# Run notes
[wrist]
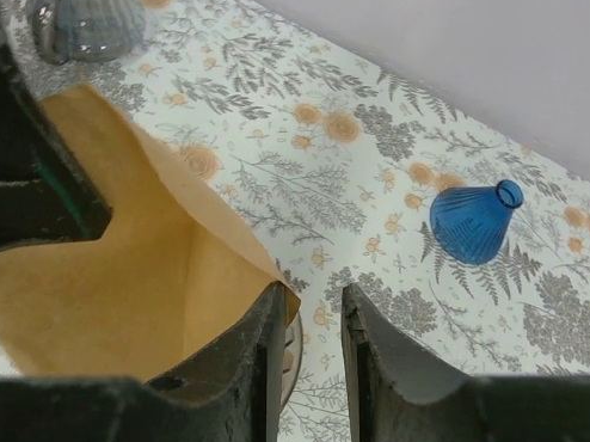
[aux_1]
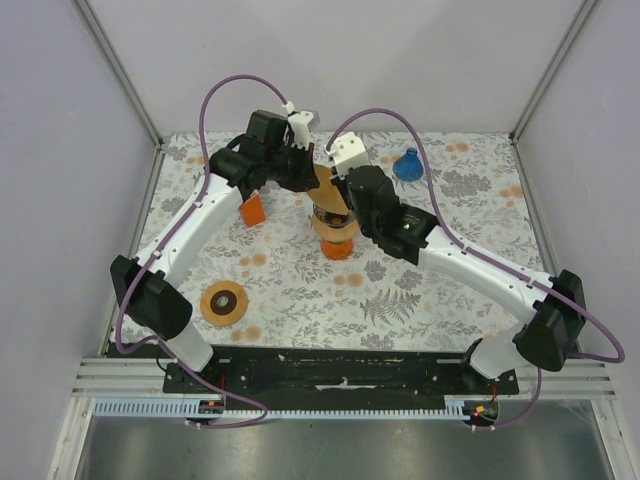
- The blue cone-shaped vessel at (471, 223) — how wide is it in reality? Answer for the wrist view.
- 8.1 cm.
